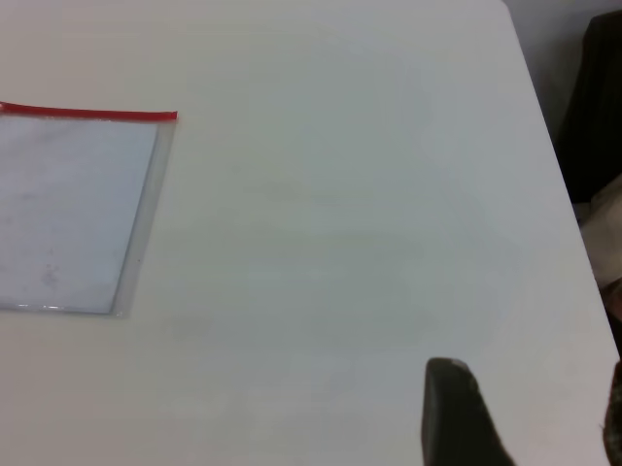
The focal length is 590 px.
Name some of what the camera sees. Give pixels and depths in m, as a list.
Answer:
- bag (68,204): 0.565 m

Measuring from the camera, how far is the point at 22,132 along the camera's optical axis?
0.611 metres

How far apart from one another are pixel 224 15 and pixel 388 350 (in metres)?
0.457

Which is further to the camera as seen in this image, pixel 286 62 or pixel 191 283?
pixel 286 62

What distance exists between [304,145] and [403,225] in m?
0.136

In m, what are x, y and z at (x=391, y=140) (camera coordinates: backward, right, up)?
(-0.611, 0.088, 0.101)

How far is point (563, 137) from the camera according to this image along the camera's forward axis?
1.073m

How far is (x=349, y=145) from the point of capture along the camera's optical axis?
0.608 meters

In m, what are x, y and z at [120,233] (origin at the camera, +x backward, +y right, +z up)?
(-0.549, -0.172, 0.004)

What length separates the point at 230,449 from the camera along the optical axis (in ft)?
1.472

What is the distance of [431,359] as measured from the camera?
1.597 ft

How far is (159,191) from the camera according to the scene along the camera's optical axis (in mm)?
575

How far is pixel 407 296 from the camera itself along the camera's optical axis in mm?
517

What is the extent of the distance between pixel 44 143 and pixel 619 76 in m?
0.849

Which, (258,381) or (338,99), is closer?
(258,381)

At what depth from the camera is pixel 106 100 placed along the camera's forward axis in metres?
0.637

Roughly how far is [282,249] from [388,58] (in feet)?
0.918
